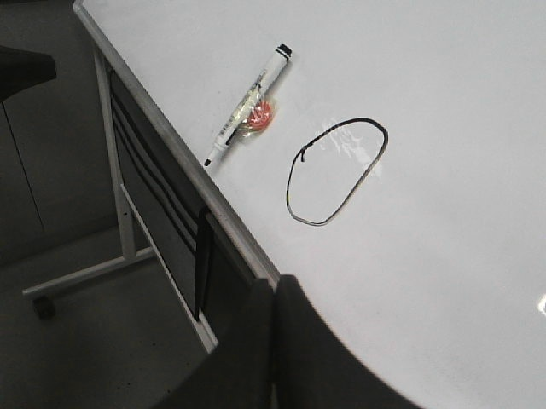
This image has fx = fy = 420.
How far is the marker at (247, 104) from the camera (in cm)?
39.9
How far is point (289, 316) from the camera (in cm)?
9.0
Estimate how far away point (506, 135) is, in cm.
27.6
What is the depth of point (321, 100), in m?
0.37
